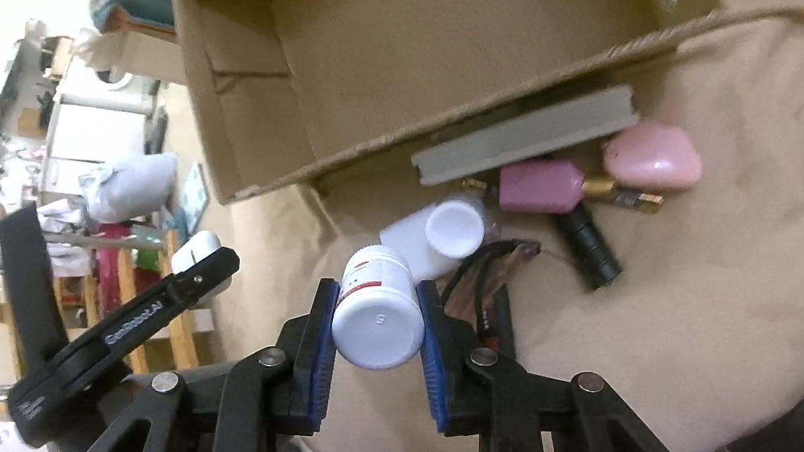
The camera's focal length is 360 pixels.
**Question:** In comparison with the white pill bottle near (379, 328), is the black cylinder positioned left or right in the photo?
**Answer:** right

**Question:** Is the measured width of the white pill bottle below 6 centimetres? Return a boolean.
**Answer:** true

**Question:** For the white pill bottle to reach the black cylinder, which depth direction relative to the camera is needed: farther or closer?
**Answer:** farther

